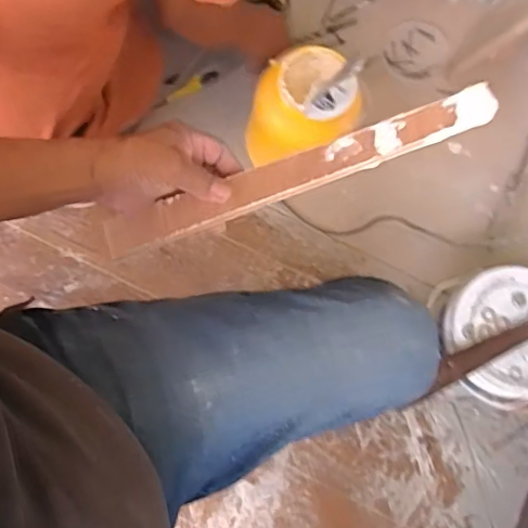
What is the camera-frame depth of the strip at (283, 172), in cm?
55.1
